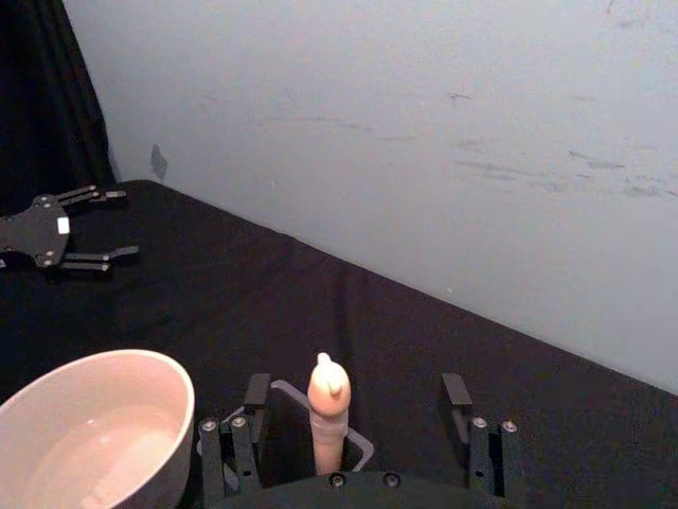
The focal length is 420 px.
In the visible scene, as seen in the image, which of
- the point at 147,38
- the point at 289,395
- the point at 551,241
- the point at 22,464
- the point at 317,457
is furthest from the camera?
the point at 147,38

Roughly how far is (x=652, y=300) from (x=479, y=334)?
144mm

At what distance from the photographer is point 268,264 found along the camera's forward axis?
21.46 inches

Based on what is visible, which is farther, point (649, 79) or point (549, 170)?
point (549, 170)

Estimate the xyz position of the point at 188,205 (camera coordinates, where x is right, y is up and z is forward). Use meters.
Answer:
(-0.260, 0.087, 0.727)

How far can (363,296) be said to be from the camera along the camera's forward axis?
476mm

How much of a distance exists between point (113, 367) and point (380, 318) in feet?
0.82

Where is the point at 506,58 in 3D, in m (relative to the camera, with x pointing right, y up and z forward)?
(0.137, 0.158, 0.334)

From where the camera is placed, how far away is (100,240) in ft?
2.06

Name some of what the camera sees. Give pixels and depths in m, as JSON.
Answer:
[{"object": "stirring spoon", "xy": [329, 407], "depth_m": 0.159}]

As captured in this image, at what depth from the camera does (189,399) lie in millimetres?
267

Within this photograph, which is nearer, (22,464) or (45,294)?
(22,464)

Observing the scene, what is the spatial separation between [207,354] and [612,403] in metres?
0.36

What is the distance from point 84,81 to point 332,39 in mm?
657

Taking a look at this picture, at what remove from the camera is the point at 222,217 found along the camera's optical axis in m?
0.68

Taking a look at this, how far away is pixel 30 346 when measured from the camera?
1.379ft

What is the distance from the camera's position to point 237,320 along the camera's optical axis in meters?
0.45

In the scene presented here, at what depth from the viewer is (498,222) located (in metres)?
0.40
